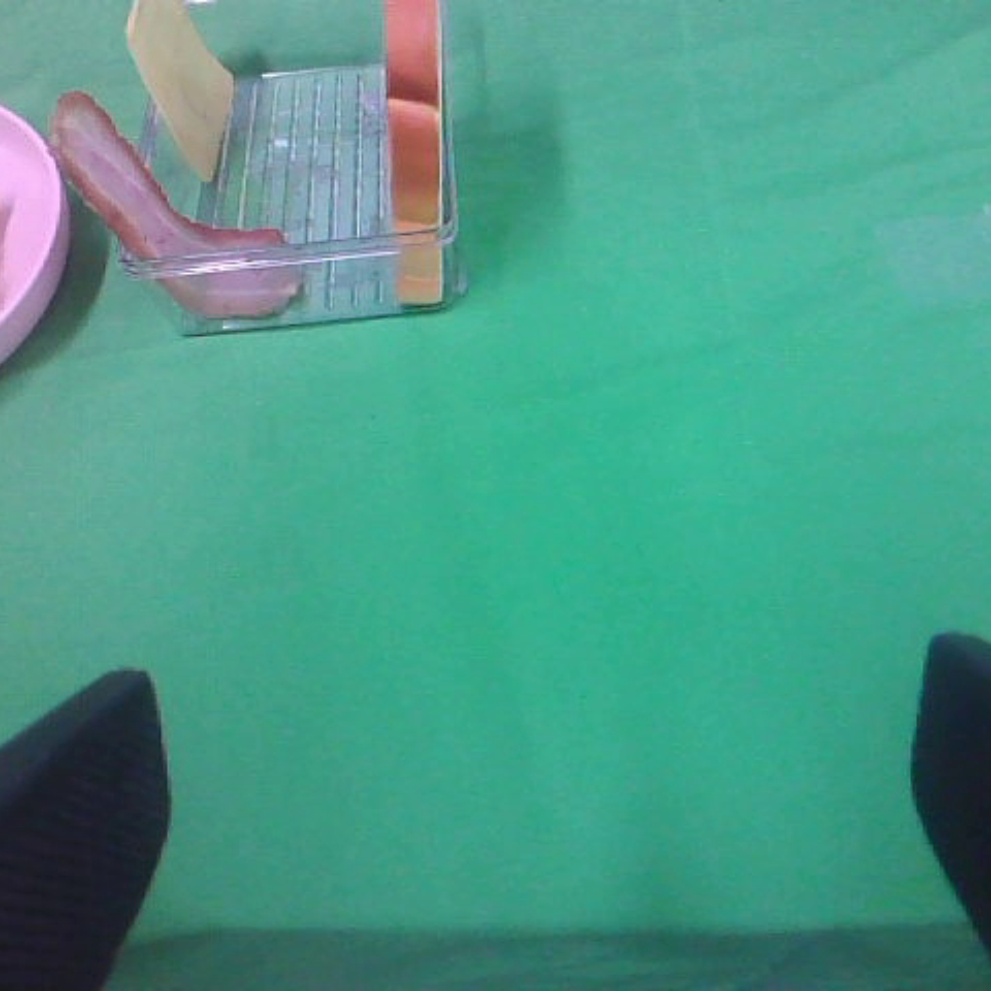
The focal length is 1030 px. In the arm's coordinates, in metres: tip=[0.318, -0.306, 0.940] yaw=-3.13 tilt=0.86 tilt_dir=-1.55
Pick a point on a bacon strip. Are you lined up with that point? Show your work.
Bacon strip: pixel (100, 164)
Going straight down, the gripper lands at: (512, 901)
Offset right in the image ≈ -0.153 m
Offset up in the image ≈ 0.252 m
Image right, in the arm's axes = (cos(yaw), sin(yaw)) = (cos(-3.13), sin(-3.13)) = (-1.000, -0.012)
Image up, in the arm's axes = (-sin(yaw), cos(yaw)) = (0.012, -1.000)
Move = offset right × image right + offset up × image up = -0.153 × (-1.000, -0.012) + 0.252 × (0.012, -1.000) = (0.156, -0.250) m
New position = tip + move = (0.318, -0.306) + (0.156, -0.250) = (0.474, -0.556) m
Distance to move = √(0.156² + (-0.250)²) = 0.295 m
Lined up (within 0.02 m)? 0.295 ≥ 0.02, so no
